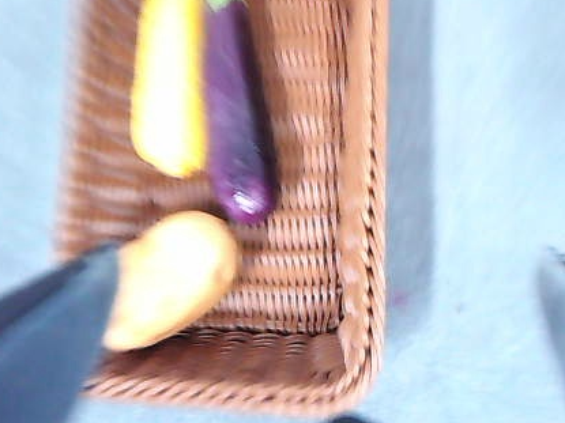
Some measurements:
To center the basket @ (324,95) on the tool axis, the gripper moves 1 cm left and 4 cm down.
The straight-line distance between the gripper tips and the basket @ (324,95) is 27 cm.
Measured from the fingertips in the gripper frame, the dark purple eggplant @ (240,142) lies 6 cm left, 6 cm down and 22 cm forward.
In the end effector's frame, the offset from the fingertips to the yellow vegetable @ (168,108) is 10 cm left, 4 cm down and 23 cm forward.
